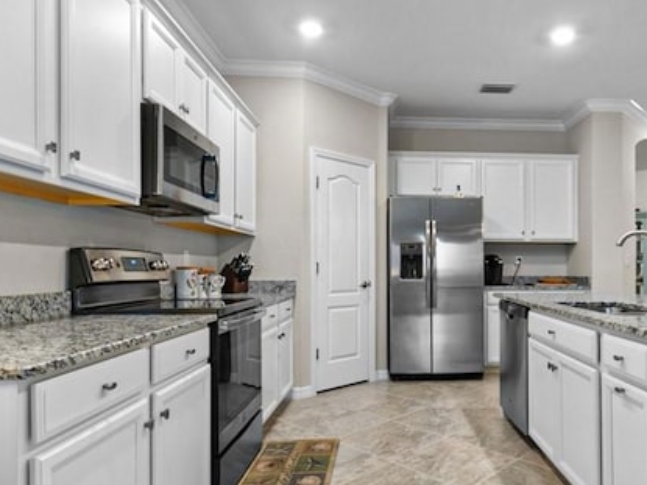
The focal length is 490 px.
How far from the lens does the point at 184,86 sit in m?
2.71

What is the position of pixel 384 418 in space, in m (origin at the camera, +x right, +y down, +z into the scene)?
(0.44, 1.24, 3.43)

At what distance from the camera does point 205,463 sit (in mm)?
2148

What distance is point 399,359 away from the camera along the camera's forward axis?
14.8 feet

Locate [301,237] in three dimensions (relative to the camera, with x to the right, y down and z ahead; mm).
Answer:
(-158, -37, 4064)

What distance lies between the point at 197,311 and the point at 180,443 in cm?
56

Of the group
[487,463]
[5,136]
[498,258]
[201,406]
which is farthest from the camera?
[498,258]

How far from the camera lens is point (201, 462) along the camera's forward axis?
211 cm

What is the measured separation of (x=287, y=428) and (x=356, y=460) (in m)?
0.73

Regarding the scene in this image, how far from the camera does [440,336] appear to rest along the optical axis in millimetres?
4479

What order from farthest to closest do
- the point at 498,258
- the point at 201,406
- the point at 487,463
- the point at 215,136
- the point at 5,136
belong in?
the point at 498,258 > the point at 215,136 > the point at 487,463 > the point at 201,406 > the point at 5,136

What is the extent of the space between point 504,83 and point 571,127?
144 centimetres

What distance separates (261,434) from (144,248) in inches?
49.4

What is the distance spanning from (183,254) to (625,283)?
430cm

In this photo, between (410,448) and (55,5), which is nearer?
(55,5)

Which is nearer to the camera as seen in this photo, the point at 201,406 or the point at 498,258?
the point at 201,406

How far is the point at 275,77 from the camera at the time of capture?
13.6 ft

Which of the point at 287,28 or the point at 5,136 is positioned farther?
the point at 287,28

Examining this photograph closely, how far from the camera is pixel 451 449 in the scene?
280 centimetres

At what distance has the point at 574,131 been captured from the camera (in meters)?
5.14

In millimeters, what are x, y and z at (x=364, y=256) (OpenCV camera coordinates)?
(383, 128, 4450)

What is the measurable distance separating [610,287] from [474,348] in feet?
5.29

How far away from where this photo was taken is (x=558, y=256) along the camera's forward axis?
17.6 feet
